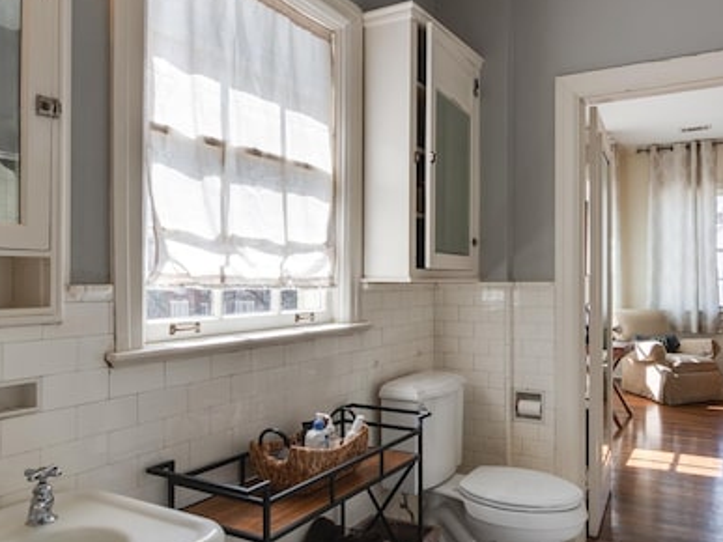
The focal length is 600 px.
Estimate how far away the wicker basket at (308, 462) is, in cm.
166.6
